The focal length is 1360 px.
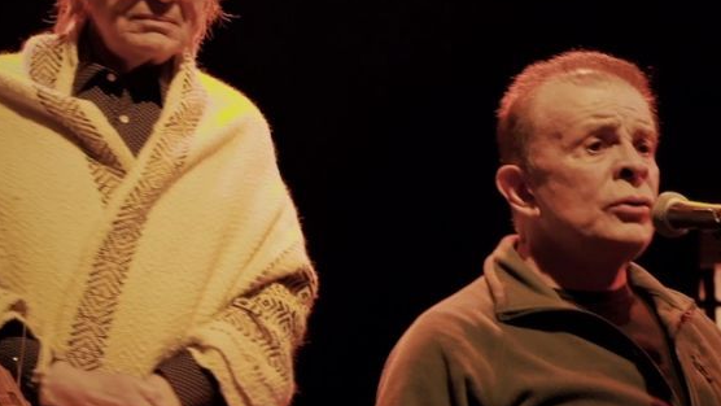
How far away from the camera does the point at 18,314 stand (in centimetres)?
215

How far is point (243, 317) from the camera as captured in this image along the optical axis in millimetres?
2264

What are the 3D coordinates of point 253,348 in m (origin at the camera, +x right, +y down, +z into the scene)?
(-0.17, 0.24, 2.24)

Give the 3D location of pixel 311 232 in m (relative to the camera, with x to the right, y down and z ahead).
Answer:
(-0.14, 0.08, 3.86)

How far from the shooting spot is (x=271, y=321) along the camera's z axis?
228 centimetres

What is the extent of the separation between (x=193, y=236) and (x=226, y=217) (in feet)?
0.23

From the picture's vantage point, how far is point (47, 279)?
2.21 meters

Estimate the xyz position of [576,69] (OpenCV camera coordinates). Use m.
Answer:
(0.43, -0.26, 2.68)

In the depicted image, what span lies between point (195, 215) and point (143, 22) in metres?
0.35

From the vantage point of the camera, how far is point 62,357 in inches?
85.6

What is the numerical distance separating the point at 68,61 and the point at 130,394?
23.7 inches

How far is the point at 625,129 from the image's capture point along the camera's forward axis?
8.49ft

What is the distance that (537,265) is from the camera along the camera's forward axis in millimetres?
2674

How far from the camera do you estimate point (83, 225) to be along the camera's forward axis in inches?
87.5

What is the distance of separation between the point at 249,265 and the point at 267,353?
0.52 feet

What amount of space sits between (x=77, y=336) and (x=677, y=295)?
124 centimetres

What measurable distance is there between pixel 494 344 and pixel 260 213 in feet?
1.61

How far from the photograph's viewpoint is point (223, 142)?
237 cm
